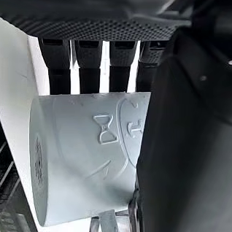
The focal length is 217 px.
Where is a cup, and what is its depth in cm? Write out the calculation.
Position in the image: (82, 162)
Edges: (88, 94), (93, 216)
Size in the image = sqrt((93 - 88)^2 + (216 - 94)^2) = 122 px
True size: about 6.2 cm
Depth = focal length * true size / size in the image = 217 * 6.2 / 122 = 11.0 cm
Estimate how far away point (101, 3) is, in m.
0.050
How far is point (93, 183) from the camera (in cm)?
10.2
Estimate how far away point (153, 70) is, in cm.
13.3
